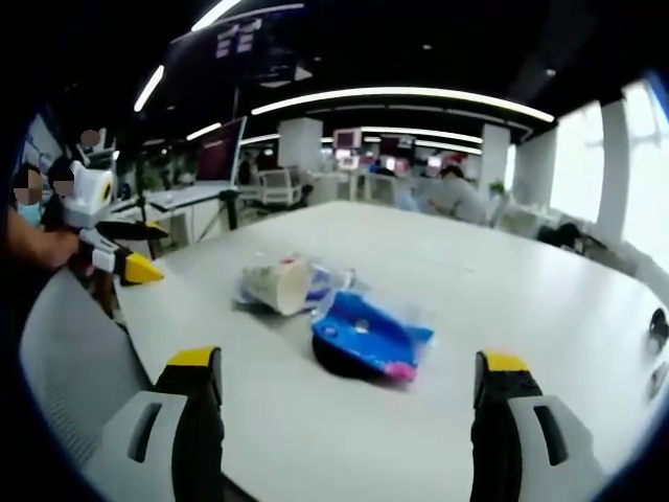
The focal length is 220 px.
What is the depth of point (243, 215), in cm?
359.6
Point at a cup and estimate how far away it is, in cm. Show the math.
Location: (279, 284)
Edge pixels: (274, 265), (285, 315)
Size in the image = sqrt((285 - 274)**2 + (315 - 265)**2) = 51 px
Actual size ~ 7.2 cm
Depth = focal length * actual size / size in the image = 220 * 7.2 / 51 = 31.1 cm
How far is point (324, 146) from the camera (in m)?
5.154
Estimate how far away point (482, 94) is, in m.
2.695
